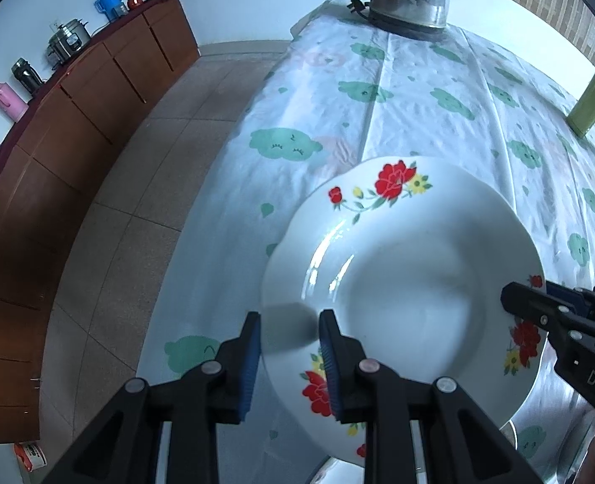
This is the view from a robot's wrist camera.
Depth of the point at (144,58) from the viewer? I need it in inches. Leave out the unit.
48
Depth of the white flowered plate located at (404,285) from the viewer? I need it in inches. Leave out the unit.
5
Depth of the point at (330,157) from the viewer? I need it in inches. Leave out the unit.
9
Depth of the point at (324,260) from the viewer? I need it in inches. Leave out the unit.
5
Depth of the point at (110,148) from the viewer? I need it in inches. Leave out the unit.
51
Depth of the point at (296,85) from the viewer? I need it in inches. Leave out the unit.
11
